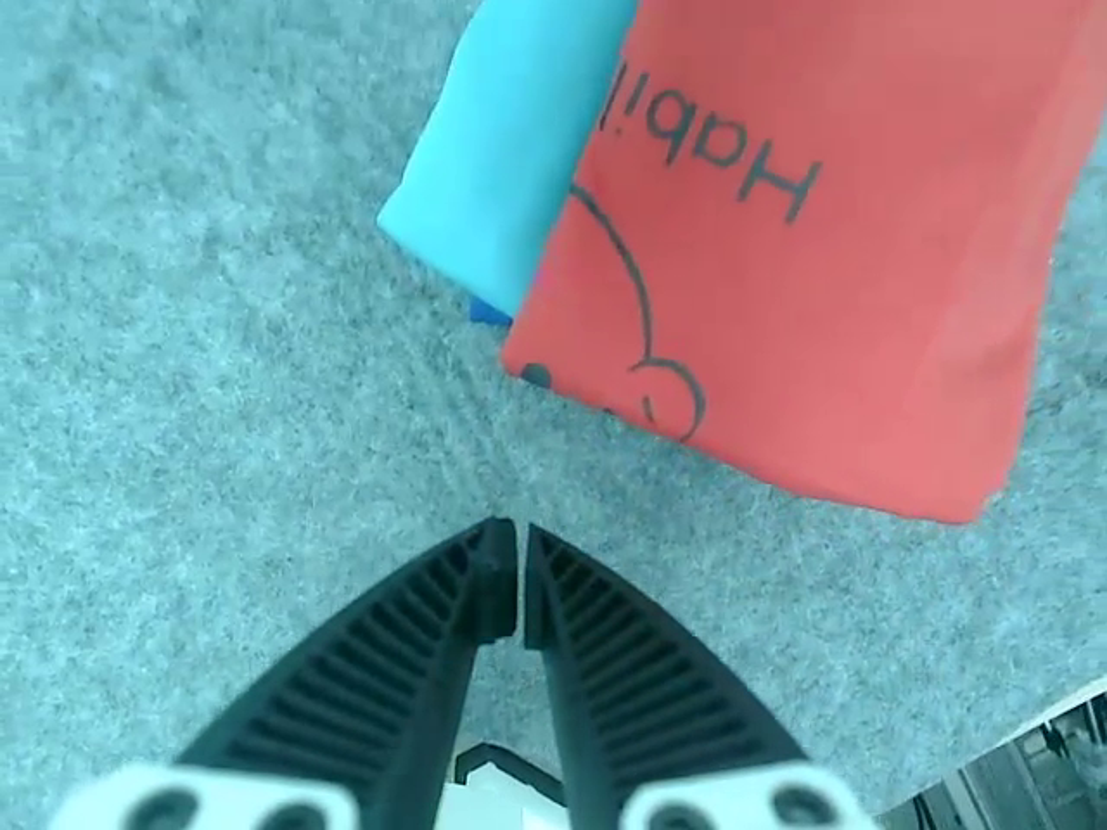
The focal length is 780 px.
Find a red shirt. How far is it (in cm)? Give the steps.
Location: (813, 260)
Endpoints: (583, 151), (1046, 272)
Span in the image = √((1046 - 583)² + (272 - 151)²) = 479 px
Physical span ≈ 12.9 cm
Distance from the camera = focal length × physical span / span in the image = 780 × 12.9 / 479 = 21.0 cm
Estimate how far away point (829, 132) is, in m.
0.197
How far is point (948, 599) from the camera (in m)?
0.274
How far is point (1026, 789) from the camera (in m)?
1.261
